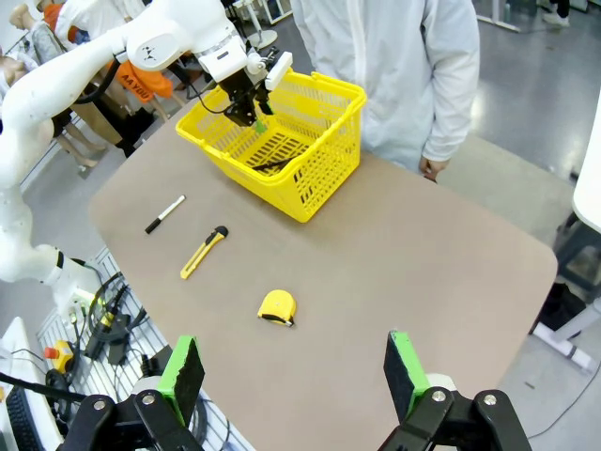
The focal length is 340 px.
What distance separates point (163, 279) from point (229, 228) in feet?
0.628

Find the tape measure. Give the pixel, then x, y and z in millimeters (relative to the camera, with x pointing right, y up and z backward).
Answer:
(279, 307), at (-38, -129, -587)

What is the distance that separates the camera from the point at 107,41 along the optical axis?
46.3 centimetres

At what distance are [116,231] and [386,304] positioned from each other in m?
0.743

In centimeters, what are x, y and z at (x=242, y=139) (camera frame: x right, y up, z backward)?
(-14.4, 23.3, -81.8)

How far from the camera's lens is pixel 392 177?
0.689 m

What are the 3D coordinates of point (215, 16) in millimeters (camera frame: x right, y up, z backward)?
(-137, 347, -458)

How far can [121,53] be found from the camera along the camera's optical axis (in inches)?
19.24

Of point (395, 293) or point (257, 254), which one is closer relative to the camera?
point (395, 293)

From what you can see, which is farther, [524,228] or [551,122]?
[551,122]

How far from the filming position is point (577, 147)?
1559 mm

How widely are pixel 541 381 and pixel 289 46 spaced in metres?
3.173

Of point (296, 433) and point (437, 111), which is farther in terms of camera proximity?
point (437, 111)

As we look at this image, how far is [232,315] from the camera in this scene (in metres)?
0.632

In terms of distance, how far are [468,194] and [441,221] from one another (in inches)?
47.06

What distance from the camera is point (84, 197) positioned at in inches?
102.72

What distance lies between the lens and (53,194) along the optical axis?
2895mm

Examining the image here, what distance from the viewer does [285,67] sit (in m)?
0.537
